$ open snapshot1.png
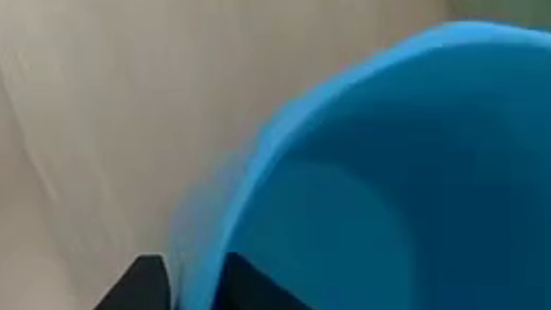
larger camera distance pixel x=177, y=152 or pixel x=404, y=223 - Pixel x=177, y=152
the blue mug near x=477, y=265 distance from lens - 15.2 centimetres
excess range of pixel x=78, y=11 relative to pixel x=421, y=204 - 15.8 centimetres
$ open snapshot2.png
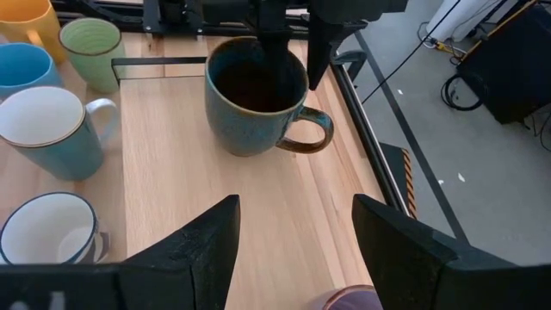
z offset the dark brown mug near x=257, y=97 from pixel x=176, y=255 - 24.2 centimetres
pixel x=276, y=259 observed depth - 29.8 centimetres
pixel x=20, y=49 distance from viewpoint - 41.4 centimetres
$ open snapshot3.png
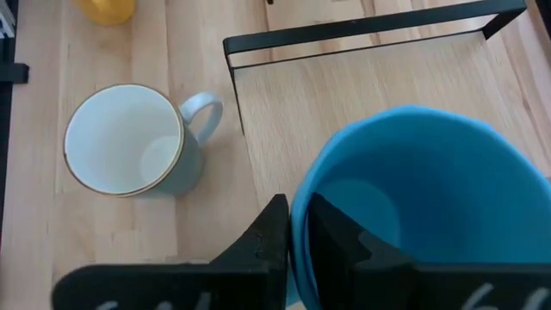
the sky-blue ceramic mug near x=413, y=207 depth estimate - 13.8 centimetres
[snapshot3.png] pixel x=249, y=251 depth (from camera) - 6.3 centimetres
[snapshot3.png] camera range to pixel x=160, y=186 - 22.5 centimetres
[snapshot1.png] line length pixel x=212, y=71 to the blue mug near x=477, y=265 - 20.5 centimetres
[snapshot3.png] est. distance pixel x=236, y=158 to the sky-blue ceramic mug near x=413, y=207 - 23.0 centimetres
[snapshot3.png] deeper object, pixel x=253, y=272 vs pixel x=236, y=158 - Pixel x=236, y=158
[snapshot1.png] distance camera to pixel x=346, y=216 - 15.6 centimetres
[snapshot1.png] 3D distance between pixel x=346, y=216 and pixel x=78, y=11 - 20.5 centimetres
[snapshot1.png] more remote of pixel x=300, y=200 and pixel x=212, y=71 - Pixel x=212, y=71
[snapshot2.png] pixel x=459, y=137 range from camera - 194.4 centimetres
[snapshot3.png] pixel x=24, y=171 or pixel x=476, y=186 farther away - Pixel x=24, y=171
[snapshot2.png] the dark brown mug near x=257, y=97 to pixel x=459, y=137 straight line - 210.2 centimetres
